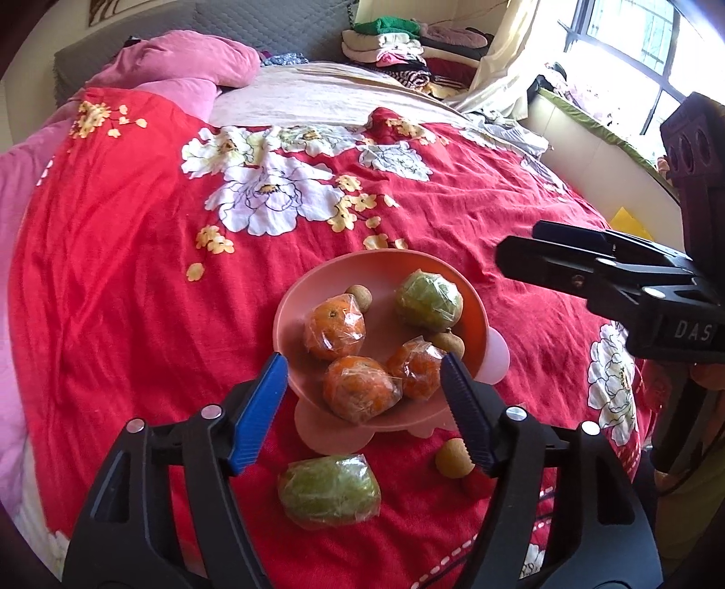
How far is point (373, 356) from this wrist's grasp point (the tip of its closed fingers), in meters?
0.061

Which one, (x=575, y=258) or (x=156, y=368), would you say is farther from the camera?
(x=156, y=368)

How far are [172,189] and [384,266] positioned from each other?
278 millimetres

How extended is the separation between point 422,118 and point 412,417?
712 mm

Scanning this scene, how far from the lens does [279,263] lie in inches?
8.66

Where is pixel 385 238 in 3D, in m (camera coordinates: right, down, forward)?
(0.022, -0.047, 0.253)

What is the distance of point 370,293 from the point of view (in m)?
0.210

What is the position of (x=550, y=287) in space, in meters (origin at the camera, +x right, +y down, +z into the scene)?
(0.075, -0.001, 0.093)

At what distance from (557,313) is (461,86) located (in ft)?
5.718

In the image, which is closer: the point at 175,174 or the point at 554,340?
the point at 554,340

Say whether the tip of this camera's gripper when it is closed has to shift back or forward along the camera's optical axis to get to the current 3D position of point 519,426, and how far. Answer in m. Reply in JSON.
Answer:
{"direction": "back", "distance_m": 0.070}

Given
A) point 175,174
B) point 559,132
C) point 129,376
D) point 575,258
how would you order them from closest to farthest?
1. point 575,258
2. point 129,376
3. point 175,174
4. point 559,132

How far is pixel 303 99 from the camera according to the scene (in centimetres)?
60.9

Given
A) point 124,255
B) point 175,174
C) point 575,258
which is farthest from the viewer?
point 175,174

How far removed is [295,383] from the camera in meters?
0.157

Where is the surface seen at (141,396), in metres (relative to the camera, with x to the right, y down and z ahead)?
(-0.156, 0.076, 0.141)

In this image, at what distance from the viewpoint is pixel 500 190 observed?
1.111ft

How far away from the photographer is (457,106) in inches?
50.38

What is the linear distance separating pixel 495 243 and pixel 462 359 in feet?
0.476

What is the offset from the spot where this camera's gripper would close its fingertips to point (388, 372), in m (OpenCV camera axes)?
(0.016, 0.015, 0.033)

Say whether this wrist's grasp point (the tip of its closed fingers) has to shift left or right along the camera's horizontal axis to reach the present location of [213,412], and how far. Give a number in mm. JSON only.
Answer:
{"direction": "left", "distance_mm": 43}

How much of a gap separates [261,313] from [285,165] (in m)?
0.223

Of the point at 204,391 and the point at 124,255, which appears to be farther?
the point at 124,255

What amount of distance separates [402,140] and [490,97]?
1.360 meters

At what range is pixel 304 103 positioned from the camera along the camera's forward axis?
579 mm

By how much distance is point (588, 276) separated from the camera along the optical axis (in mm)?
76

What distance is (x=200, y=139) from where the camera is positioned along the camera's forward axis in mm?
329
